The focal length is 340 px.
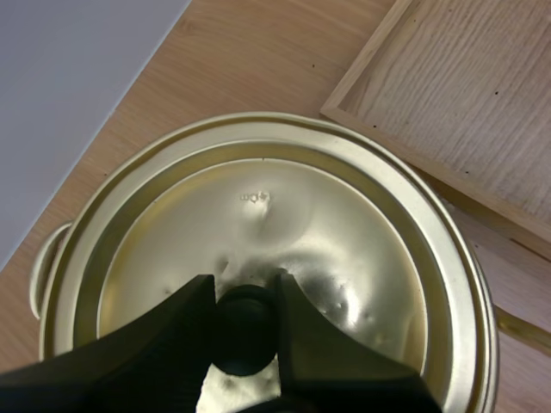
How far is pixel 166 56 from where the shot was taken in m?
0.26

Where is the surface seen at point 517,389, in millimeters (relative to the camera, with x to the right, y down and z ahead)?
(126, 98, 176)

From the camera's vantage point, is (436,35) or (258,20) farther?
(258,20)

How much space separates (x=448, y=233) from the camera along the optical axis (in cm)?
12.5

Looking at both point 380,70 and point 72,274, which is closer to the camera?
point 72,274

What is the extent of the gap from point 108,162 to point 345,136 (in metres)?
0.19

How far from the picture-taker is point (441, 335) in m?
0.12

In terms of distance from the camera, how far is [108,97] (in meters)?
0.25

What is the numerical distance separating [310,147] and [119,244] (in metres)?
0.09

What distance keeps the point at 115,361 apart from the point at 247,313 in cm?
5.5

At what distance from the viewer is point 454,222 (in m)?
0.12

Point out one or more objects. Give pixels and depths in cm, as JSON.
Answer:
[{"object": "gold lid", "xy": [284, 215], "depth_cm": 14.0}, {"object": "black knob", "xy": [244, 336], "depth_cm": 11.5}]

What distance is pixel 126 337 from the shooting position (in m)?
0.08

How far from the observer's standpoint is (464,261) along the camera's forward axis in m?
0.12

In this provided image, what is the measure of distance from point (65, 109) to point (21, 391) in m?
0.27

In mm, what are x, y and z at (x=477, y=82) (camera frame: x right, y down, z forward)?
(118, -74, 199)

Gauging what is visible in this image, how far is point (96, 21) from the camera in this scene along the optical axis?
27.3 centimetres

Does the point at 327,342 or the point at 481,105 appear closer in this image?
the point at 327,342
